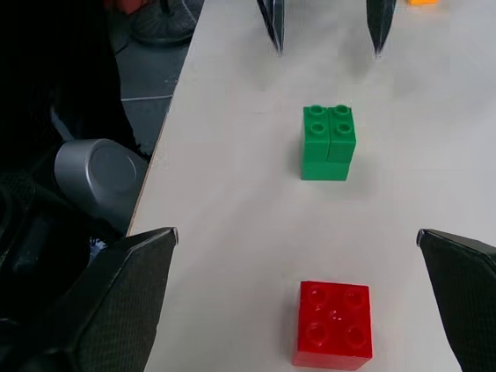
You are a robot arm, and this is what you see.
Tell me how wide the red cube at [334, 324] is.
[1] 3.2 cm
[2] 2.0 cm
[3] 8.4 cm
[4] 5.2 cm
[1]
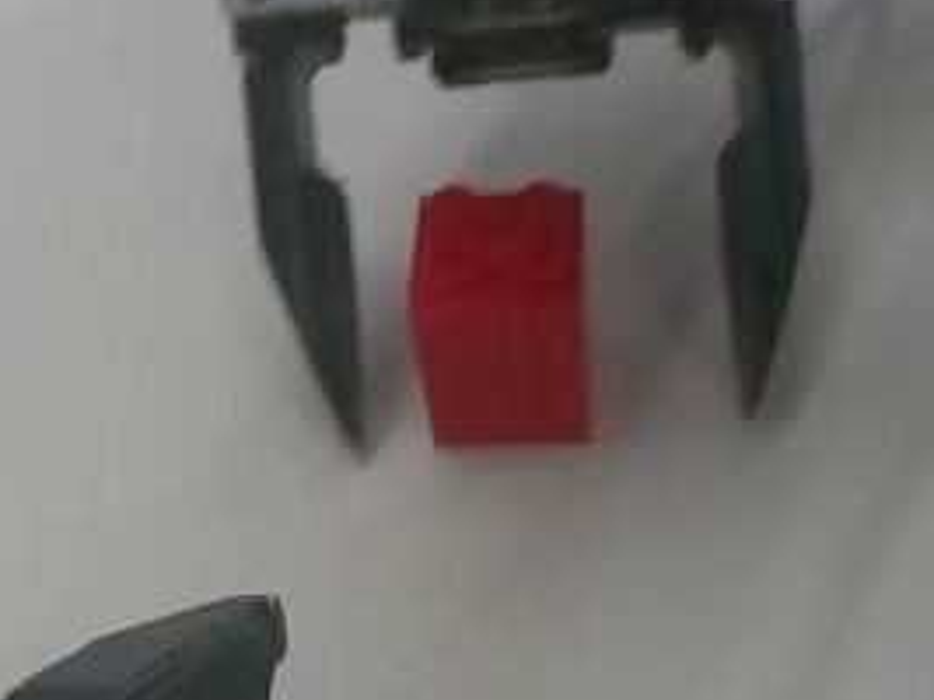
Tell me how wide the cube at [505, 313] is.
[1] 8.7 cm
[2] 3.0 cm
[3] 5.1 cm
[2]
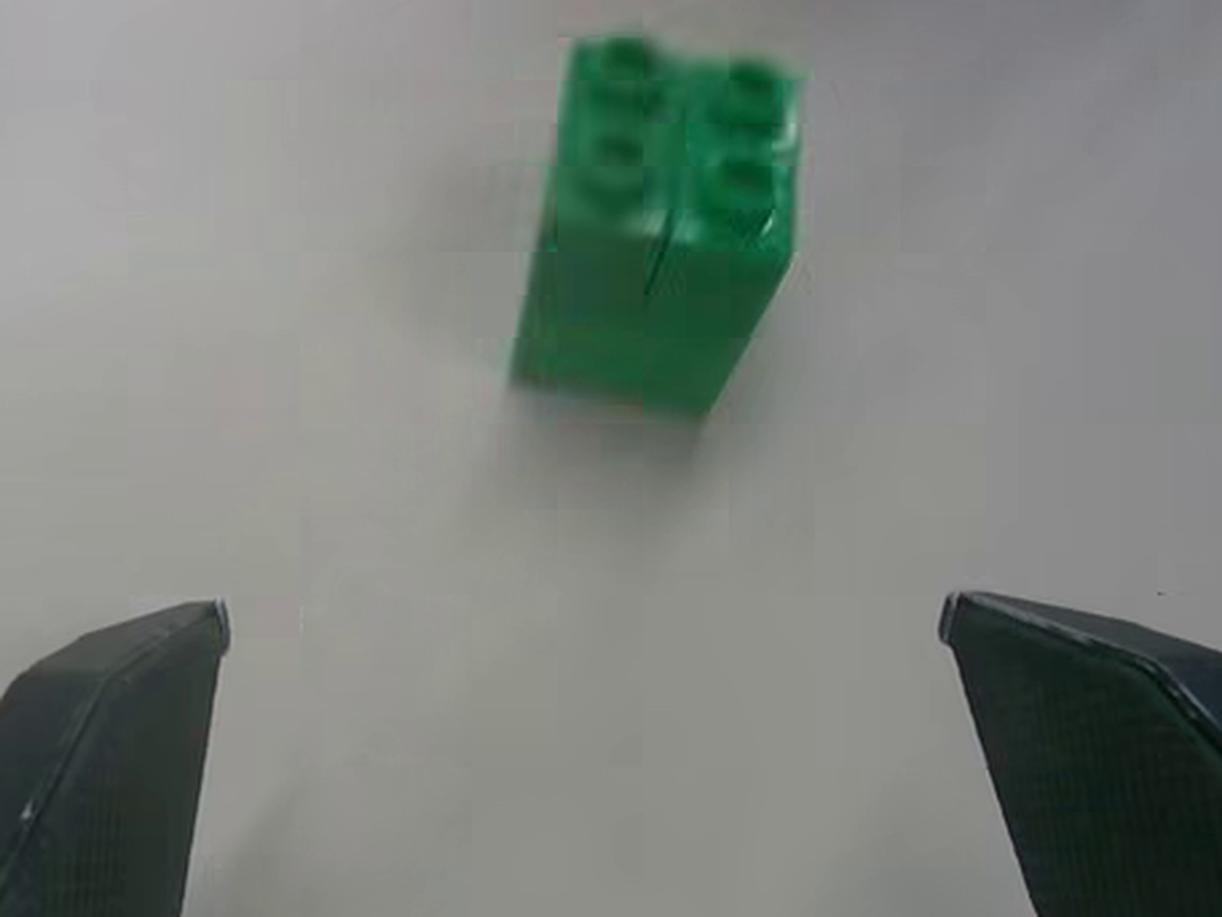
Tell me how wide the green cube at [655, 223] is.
3.1 cm.
